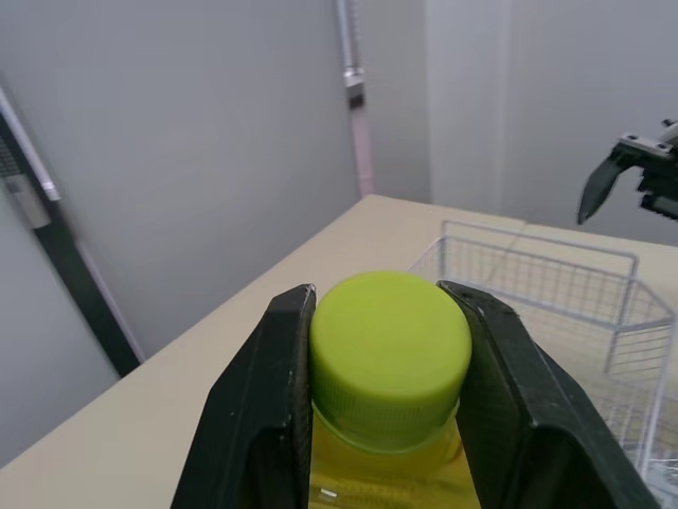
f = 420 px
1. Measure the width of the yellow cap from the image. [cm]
3
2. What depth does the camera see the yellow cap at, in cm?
8
